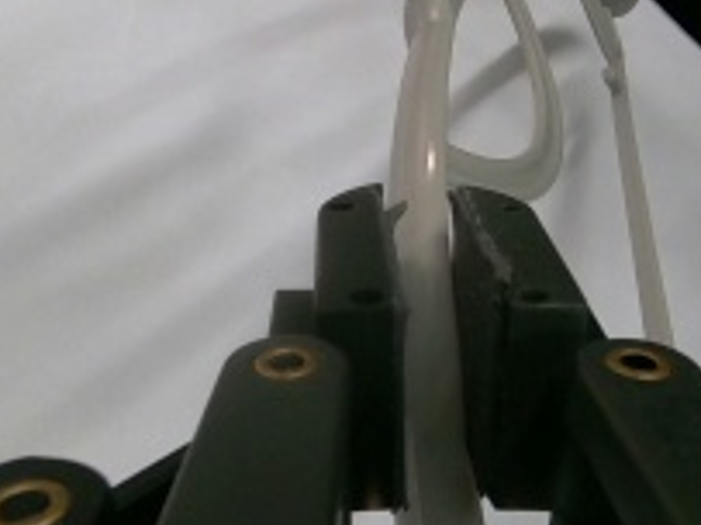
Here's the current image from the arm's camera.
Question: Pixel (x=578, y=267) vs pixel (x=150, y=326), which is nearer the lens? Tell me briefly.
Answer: I'd say pixel (x=150, y=326).

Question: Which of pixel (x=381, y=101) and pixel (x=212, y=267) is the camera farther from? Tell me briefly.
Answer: Pixel (x=381, y=101) is farther.

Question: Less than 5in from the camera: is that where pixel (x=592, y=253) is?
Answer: no

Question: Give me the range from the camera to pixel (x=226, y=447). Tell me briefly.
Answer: Maybe 2.6in.

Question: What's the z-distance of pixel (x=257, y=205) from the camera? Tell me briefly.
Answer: That's 10.1in.

